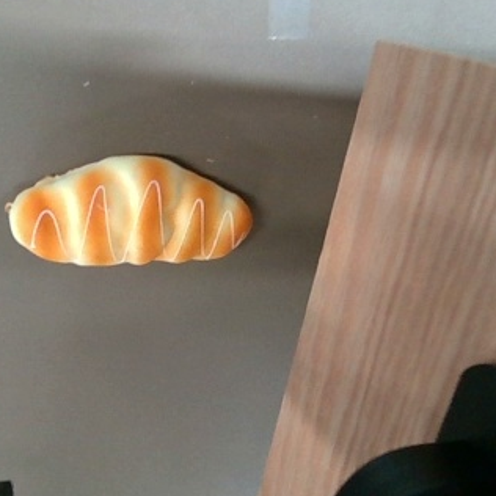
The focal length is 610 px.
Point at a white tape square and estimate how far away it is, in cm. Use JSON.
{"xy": [289, 10], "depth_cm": 34.0}
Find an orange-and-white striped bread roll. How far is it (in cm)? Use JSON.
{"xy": [129, 212], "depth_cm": 32.3}
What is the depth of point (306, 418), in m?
0.212
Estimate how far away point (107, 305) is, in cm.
38.3
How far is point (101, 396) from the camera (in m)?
0.410
